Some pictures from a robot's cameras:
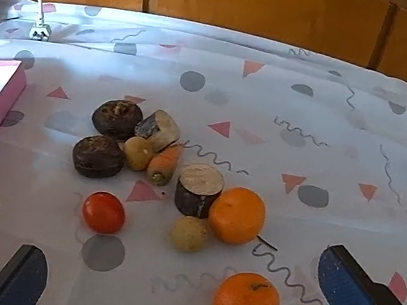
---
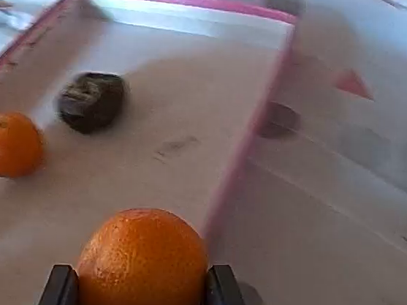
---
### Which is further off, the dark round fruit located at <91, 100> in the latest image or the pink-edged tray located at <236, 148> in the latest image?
dark round fruit

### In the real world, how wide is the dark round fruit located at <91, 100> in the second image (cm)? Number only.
4.5

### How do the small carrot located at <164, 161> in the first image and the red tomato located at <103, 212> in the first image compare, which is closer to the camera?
red tomato

